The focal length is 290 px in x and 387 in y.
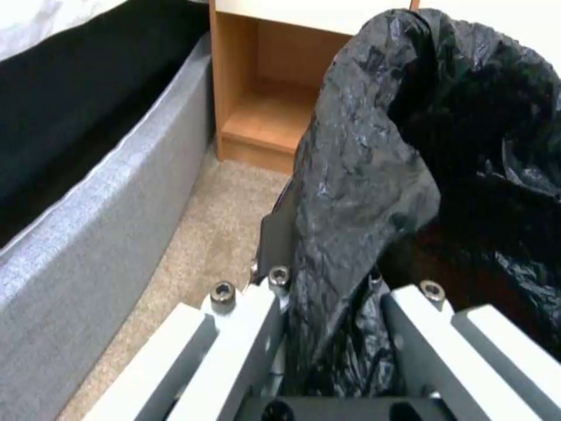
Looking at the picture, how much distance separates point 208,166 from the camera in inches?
28.69

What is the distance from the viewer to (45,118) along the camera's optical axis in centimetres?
33.6

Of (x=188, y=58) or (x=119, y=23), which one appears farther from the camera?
(x=188, y=58)

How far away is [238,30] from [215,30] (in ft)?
0.41

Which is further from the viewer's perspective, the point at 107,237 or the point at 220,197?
the point at 220,197

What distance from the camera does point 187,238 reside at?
0.58 metres

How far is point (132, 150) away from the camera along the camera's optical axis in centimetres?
44.0

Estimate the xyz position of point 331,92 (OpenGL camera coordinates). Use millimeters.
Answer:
(24, 43, -139)

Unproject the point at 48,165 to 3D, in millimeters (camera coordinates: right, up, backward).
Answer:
(-293, 42, -356)

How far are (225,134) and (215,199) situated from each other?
13.4 centimetres

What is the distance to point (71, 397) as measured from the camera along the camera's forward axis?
0.39m

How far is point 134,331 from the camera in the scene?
45.8cm

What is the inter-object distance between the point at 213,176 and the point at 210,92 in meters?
0.16

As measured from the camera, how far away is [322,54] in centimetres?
84.7

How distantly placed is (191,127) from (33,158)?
30.8 centimetres

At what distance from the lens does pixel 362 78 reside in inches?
5.60

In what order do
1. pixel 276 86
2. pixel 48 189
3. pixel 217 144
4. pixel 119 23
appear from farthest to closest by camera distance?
pixel 276 86 → pixel 217 144 → pixel 119 23 → pixel 48 189
